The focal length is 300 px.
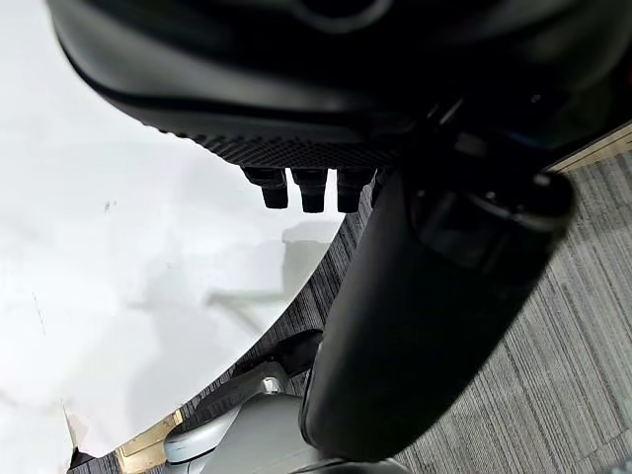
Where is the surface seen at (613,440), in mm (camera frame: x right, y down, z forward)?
(712, 482, 741)

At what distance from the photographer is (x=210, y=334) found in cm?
25.3

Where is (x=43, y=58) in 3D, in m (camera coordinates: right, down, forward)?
(-0.276, -0.183, 0.280)

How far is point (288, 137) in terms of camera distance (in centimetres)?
6.2

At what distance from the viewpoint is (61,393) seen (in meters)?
0.231

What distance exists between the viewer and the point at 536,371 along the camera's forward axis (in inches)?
29.19

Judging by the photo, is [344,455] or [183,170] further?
[183,170]

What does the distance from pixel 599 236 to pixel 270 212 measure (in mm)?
948

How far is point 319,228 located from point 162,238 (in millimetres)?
139

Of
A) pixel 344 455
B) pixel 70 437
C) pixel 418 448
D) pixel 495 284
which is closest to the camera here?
pixel 495 284

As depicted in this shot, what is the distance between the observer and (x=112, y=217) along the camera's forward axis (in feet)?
0.856

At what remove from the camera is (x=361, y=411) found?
0.220 ft

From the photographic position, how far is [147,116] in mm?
56

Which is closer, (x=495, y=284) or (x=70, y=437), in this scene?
(x=495, y=284)

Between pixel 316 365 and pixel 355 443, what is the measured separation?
20mm

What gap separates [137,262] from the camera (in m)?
0.257

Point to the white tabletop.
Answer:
[118,276]

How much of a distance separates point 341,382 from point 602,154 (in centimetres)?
107.7
